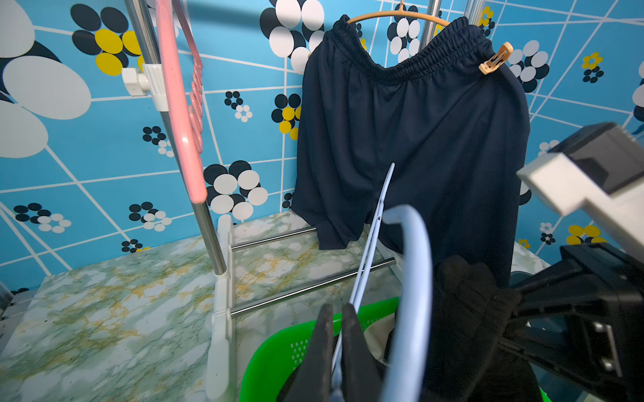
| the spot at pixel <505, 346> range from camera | 6 in. |
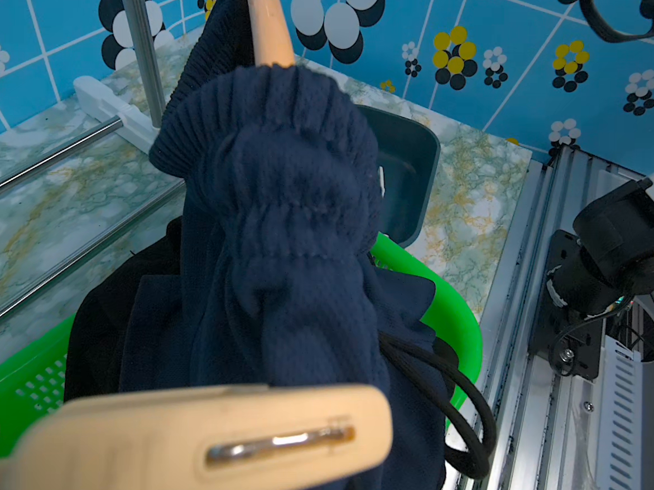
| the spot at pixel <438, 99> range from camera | 30 in. |
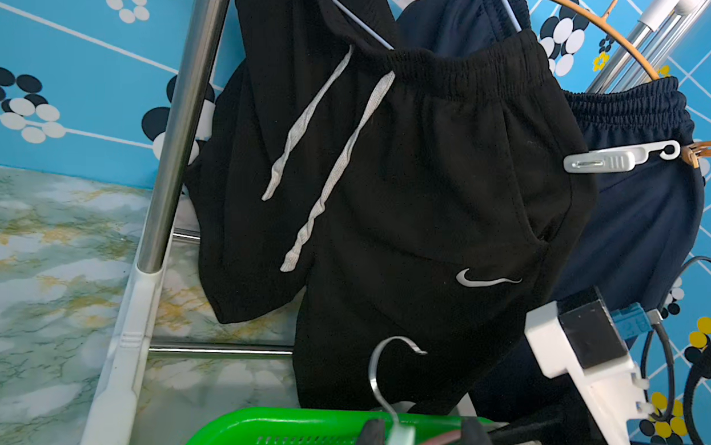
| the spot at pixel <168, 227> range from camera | 16 in. |
